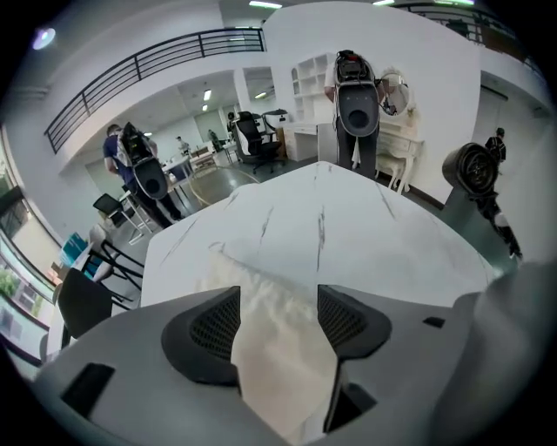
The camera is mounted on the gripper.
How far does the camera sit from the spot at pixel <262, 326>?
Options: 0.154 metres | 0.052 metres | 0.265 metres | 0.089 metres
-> 0.154 metres
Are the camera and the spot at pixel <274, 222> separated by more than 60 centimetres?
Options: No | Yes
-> No
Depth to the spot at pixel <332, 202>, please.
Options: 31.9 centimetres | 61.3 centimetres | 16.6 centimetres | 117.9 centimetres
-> 31.9 centimetres
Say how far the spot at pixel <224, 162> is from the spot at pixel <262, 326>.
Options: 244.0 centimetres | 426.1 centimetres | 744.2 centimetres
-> 426.1 centimetres
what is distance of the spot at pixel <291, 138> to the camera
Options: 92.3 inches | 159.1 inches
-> 92.3 inches
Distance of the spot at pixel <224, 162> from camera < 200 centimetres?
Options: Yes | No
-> No
